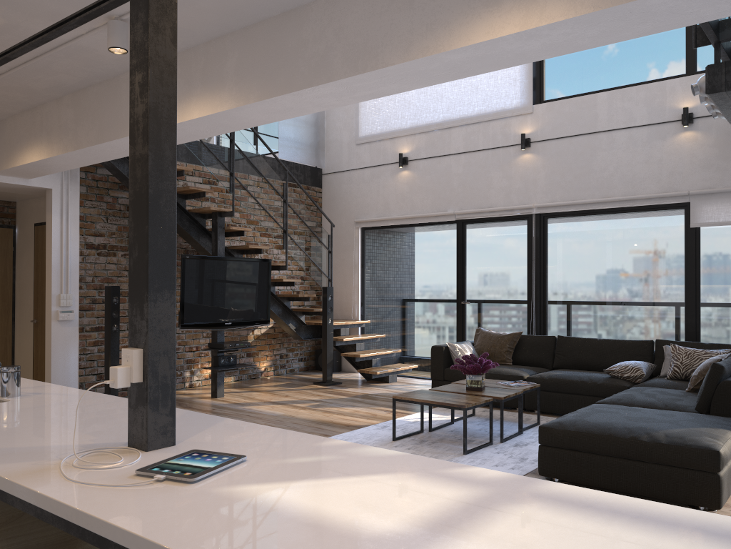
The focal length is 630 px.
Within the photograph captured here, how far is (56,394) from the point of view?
2795 millimetres

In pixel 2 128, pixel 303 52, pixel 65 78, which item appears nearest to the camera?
pixel 303 52

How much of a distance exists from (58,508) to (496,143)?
22.8ft

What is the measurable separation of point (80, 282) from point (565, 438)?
498 centimetres

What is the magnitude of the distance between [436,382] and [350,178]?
359 centimetres

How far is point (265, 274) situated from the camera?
7.15 m

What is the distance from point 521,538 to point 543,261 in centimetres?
638

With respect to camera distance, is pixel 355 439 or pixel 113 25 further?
pixel 355 439

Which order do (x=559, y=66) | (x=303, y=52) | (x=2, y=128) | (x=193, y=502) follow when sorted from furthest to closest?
(x=559, y=66)
(x=2, y=128)
(x=303, y=52)
(x=193, y=502)

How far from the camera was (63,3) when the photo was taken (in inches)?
130

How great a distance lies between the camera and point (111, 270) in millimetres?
6721

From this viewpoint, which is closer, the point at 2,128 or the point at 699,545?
the point at 699,545

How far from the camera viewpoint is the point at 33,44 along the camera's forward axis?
2433mm

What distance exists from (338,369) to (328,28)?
20.7 feet

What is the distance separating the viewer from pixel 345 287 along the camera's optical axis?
9.04 meters

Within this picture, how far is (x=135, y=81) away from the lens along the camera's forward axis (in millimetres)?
1870

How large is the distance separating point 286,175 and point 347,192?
1.81m

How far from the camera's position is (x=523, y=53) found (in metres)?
2.81

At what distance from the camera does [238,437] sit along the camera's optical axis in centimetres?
201

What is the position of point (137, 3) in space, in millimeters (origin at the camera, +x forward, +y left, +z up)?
(1865, 672, 827)

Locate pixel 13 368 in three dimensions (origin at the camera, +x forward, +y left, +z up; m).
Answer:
(2.74, 1.52, -0.36)

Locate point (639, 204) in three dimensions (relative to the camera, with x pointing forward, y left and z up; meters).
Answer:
(6.57, -2.85, 0.82)

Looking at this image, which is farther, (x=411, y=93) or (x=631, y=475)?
(x=411, y=93)
